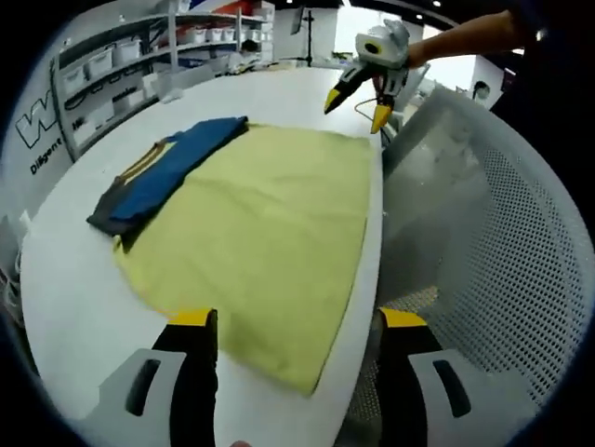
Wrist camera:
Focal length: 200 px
Checking: how far is the flat yellow sheet at (x=270, y=233) from my camera right now? A rough figure will do. Tell me briefly.
About 187 mm from the camera.
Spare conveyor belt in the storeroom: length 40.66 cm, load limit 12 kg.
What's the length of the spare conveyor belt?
40.66 cm
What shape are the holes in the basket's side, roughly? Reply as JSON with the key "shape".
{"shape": "round"}
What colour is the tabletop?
The tabletop is white.
The spot at pixel (x=466, y=165) vs the spot at pixel (x=196, y=319): how much deeper into the scene is the first? A rough figure will do. Tell me briefly.
68 mm farther.
Estimate the distance between the camera and the folded blue garment at (x=167, y=172). A rough figure will do. Tell me briefly.
It's roughly 248 mm from the lens.
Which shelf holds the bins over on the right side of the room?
The shelves with the bins are on the left side of the room, not the right.
I'm trying to figure out if the spot at pixel (x=337, y=335) or the spot at pixel (x=228, y=242) is closer to the camera. Which? Tell me briefly.
Pretty sure it's the spot at pixel (x=337, y=335).
